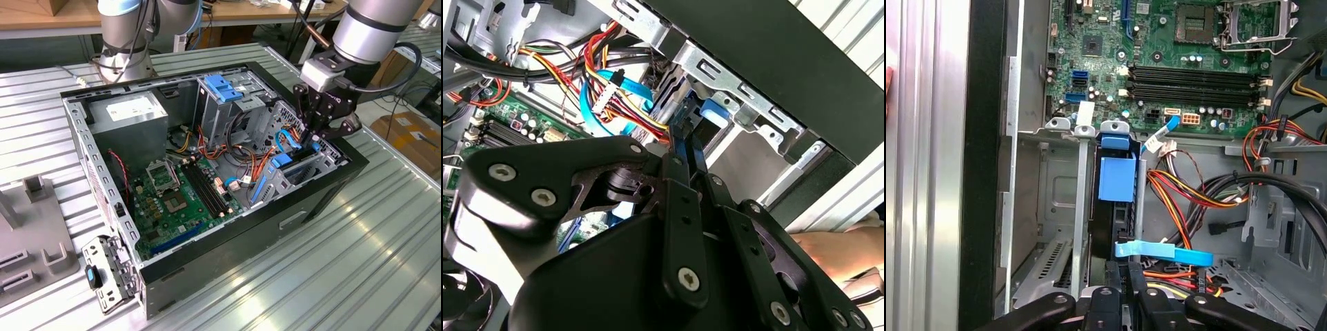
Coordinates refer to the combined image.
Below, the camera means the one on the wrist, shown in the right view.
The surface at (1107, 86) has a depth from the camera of 0.300 meters.
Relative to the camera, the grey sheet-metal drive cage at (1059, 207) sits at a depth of 0.322 meters.
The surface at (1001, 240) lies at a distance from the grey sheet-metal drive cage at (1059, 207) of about 0.165 meters.
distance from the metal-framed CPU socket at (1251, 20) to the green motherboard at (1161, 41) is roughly 0.100 meters
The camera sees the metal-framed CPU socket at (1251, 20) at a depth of 0.294 meters.
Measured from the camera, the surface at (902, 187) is 0.326 meters away.
